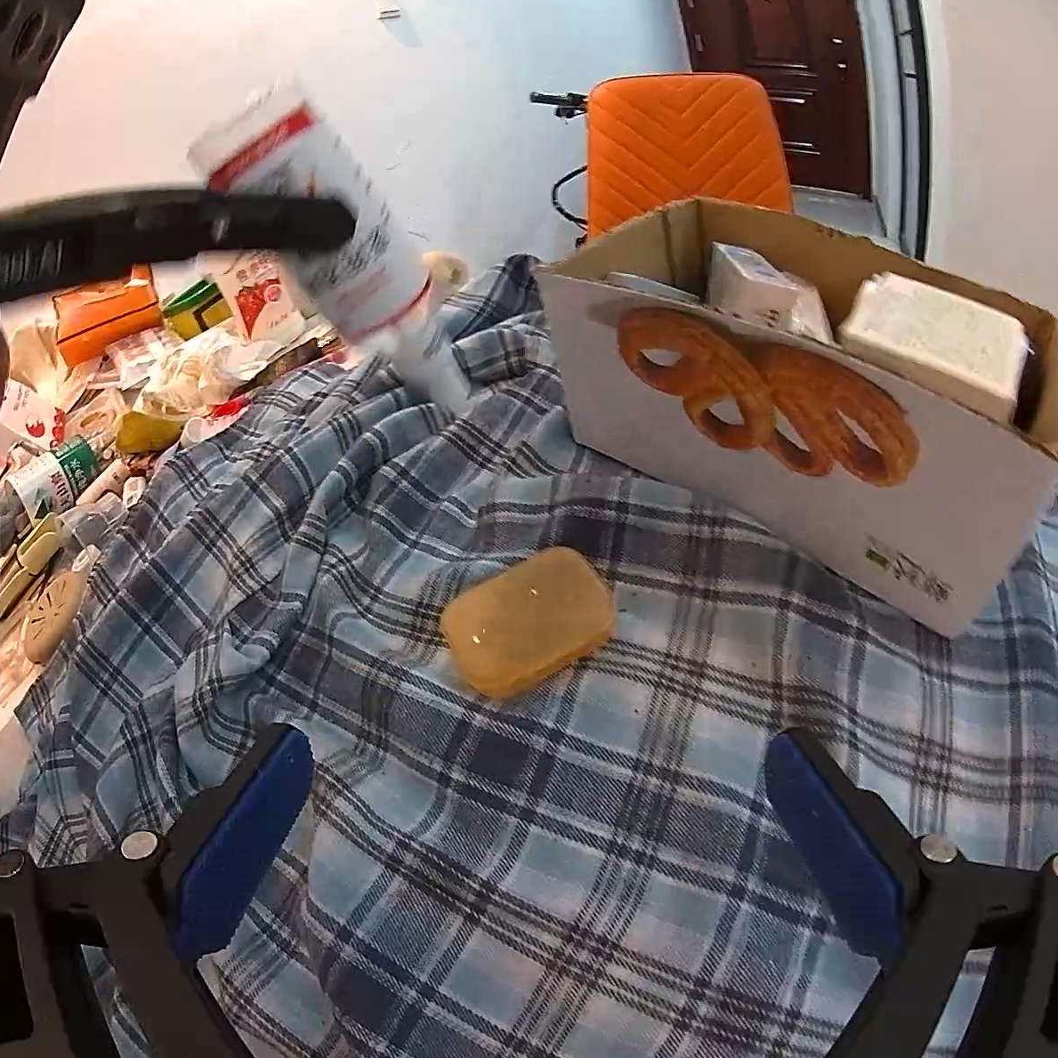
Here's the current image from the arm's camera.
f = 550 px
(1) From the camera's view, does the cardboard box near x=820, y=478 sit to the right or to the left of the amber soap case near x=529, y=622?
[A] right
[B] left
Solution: A
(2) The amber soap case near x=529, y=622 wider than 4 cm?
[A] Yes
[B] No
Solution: A
